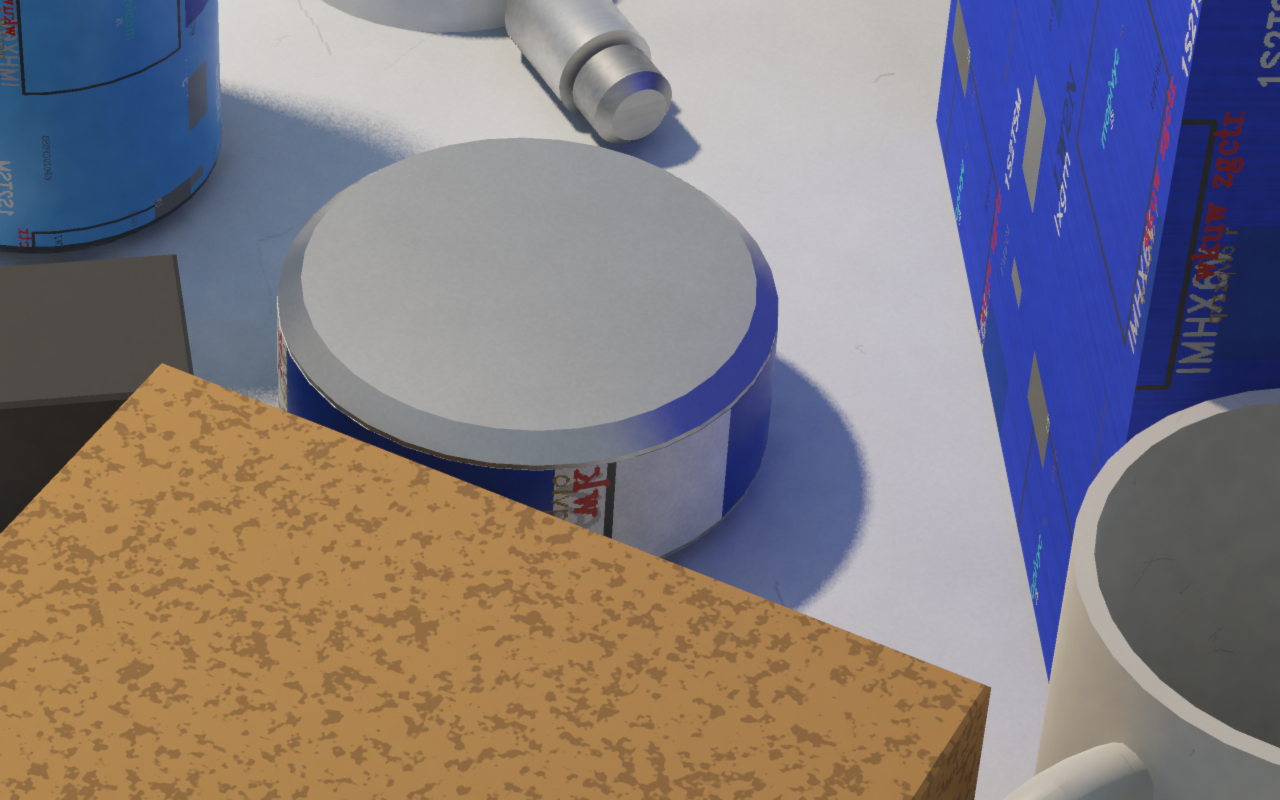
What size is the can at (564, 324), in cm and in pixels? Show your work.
True size ≈ 8.5 cm
Edges: (306, 224), (770, 405)
Size in the image = √((770 - 306)² + (405 - 224)²) = 498 px
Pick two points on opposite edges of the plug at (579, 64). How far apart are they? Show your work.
True size ≈ 1.9 cm
Edges: (551, 87), (630, 24)
Size in the image = √((630 - 551)² + (87 - 24)²) = 101 px
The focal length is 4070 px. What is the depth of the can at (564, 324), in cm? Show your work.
Depth = focal length · true size / size in the image = 4070 · 8.5 / 498 = 69.5 cm
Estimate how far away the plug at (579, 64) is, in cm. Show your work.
Depth = focal length · true size / size in the image = 4070 · 1.9 / 101 = 76.6 cm
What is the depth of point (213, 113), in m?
0.747
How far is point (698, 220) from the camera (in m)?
0.701
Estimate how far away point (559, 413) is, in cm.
66.2
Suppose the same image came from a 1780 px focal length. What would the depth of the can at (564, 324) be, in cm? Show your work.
Depth = focal length · true size / size in the image = 1780 · 8.5 / 498 = 30.4 cm
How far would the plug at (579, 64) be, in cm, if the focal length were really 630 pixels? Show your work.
Depth = focal length · true size / size in the image = 630 · 1.9 / 101 = 11.9 cm
